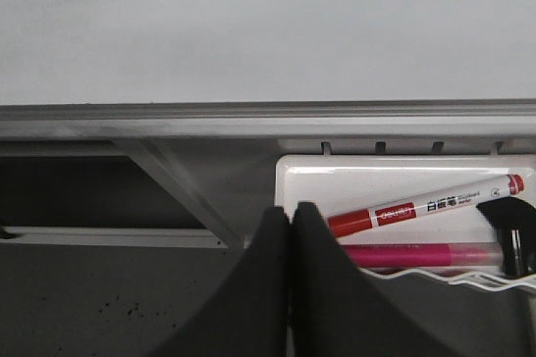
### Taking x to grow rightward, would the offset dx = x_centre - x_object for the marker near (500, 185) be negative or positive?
negative

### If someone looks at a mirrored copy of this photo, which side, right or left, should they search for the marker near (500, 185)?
left

